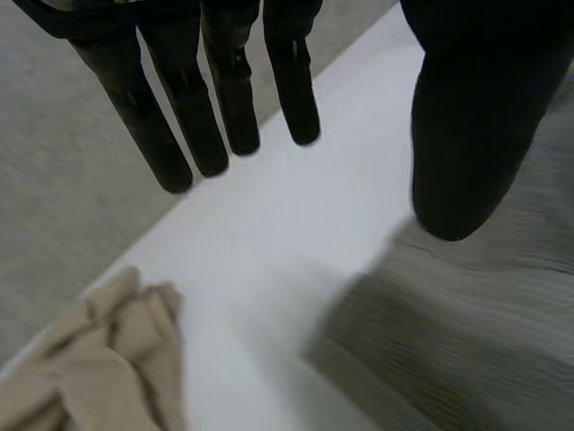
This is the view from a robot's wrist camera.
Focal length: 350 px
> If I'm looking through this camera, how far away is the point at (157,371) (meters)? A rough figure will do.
It's 0.32 m away.
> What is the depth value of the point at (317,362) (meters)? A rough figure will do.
Around 0.25 m.
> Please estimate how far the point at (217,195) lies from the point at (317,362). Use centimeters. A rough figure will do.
~41 cm
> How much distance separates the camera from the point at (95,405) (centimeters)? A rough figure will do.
Somewhere near 27 cm.
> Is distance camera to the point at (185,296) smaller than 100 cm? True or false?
true
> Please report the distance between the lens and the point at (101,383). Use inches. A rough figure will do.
11 in from the camera.
